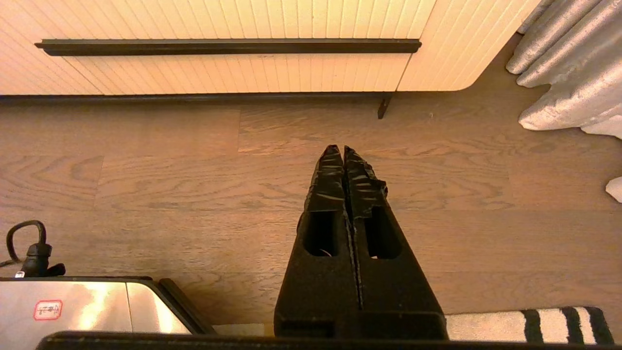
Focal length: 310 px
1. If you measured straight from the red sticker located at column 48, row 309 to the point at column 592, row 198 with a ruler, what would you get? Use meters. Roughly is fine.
The vector from the red sticker located at column 48, row 309 to the point at column 592, row 198 has a length of 1.02m.
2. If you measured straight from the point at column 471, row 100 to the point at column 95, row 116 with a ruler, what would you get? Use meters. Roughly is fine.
The vector from the point at column 471, row 100 to the point at column 95, row 116 has a length of 0.93m.
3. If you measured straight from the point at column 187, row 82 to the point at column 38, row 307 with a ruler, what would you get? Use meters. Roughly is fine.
The vector from the point at column 187, row 82 to the point at column 38, row 307 has a length of 0.43m.
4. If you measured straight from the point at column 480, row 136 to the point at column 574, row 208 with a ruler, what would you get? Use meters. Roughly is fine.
The vector from the point at column 480, row 136 to the point at column 574, row 208 has a length of 0.25m.
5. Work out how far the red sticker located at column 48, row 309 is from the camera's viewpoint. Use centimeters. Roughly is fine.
From where the picture was taken, the red sticker located at column 48, row 309 is about 41cm away.
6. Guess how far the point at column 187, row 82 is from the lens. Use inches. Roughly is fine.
The point at column 187, row 82 lies at roughly 24in from the camera.
